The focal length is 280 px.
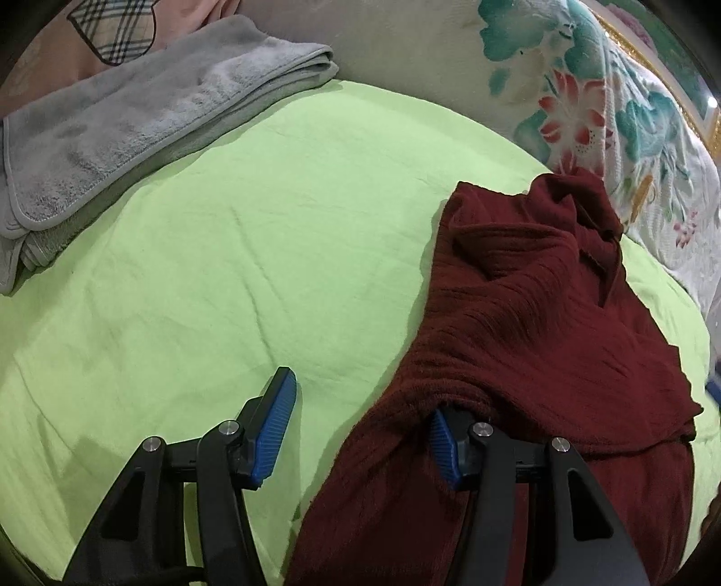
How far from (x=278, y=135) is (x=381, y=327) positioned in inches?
8.53

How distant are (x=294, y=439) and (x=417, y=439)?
0.051m

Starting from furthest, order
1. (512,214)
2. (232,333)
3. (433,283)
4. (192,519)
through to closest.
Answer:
1. (512,214)
2. (433,283)
3. (232,333)
4. (192,519)

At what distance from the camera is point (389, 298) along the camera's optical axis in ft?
0.518

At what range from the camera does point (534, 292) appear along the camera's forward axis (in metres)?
0.130

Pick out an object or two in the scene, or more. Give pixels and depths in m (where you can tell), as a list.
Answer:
- folded grey towel (134, 112)
- white floral blanket (608, 112)
- light green bedsheet (248, 248): 0.155 m
- dark red ribbed garment (540, 315)

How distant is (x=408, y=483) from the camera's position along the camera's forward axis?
9.9 centimetres

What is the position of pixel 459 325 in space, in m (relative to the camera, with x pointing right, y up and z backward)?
(0.048, -0.009, -0.124)

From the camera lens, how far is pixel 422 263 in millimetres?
179

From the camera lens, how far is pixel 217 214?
165mm

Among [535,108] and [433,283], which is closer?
[433,283]

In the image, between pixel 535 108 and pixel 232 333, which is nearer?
pixel 232 333

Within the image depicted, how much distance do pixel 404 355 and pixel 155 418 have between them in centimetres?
12.4

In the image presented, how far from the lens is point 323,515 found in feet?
0.278

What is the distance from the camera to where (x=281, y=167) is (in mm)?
205

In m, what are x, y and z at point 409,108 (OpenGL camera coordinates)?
(0.074, 0.271, -0.312)

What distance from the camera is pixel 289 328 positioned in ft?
0.440

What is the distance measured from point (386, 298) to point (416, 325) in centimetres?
2.2
